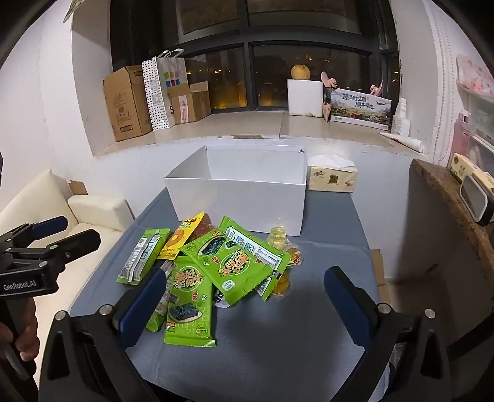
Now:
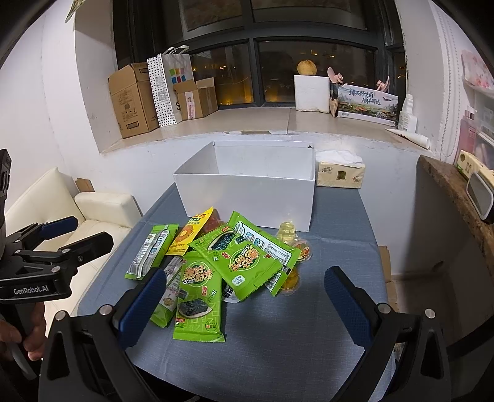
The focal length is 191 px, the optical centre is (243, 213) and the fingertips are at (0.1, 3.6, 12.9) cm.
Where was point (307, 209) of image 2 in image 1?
[298, 213]
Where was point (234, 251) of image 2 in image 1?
[225, 255]
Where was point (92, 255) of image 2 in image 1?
[79, 252]
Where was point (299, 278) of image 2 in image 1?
[290, 283]
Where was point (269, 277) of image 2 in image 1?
[259, 282]
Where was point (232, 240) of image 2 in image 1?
[222, 244]
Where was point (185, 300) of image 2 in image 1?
[175, 304]
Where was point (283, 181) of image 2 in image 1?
[275, 185]
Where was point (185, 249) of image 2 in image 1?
[175, 254]
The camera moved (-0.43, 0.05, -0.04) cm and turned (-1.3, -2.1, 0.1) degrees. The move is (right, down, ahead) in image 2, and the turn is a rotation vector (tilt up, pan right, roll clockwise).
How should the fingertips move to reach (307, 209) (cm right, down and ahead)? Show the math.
Same point in image 1: (298, 213)
Lens distortion: small
Corrected for the turn = (298, 213) rotated by (1.3, 2.1, -0.1) degrees = (306, 209)
Shift in x = 306 − 307 = -1 px, too small to triangulate
Depth by eye ≈ 33.5 cm
Right of the camera ≈ 11.7 cm
Down from the camera ≈ -0.8 cm
Offset = (right, down, depth) − fingertips = (11.7, -0.8, 33.5) − (0.1, 3.6, 12.9) = (11.6, -4.4, 20.6) cm
Would the fingertips close on that exact spot? no
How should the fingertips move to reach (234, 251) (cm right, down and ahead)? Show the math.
Same point in image 1: (225, 255)
Lens distortion: small
Corrected for the turn = (225, 255) rotated by (1.3, 2.1, -0.1) degrees = (232, 250)
Shift in x = 232 − 234 = -2 px, too small to triangulate
Depth by eye ≈ 28.6 cm
Right of the camera = (x − centre x) × depth ÷ focal length = (234 − 243) × 28.6 ÷ 191 = -1.3 cm
Down from the camera = (y − centre y) × depth ÷ focal length = (251 − 213) × 28.6 ÷ 191 = 5.7 cm
Offset = (right, down, depth) − fingertips = (-1.3, 5.7, 28.6) − (0.1, 3.6, 12.9) = (-1.4, 2.1, 15.7) cm
Would the fingertips close on that exact spot? no
